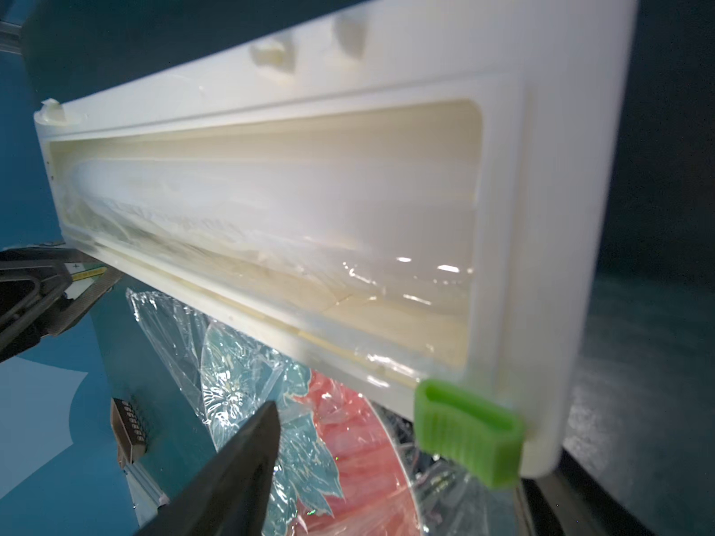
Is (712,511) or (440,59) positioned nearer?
(440,59)

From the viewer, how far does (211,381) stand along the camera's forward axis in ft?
0.900

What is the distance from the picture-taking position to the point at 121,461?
714 mm

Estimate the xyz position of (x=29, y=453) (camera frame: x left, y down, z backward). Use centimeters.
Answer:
(61.1, 32.3, -62.8)

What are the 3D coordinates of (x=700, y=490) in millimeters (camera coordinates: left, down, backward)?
(-126, 77, -103)

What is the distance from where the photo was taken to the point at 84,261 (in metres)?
0.207

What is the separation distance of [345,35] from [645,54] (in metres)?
0.102

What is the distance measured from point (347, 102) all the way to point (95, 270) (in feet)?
0.745

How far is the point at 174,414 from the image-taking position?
0.446m

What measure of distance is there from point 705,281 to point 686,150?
4.1 cm

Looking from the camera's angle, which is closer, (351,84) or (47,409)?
(351,84)

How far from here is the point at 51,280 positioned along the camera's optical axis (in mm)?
194

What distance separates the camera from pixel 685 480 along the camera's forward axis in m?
0.105

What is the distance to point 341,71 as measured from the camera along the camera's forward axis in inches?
2.31

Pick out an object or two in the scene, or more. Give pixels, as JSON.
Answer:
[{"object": "green slider", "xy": [467, 437]}]

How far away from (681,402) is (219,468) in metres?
0.151

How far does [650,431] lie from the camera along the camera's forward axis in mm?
109

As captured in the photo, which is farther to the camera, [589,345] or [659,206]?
[589,345]
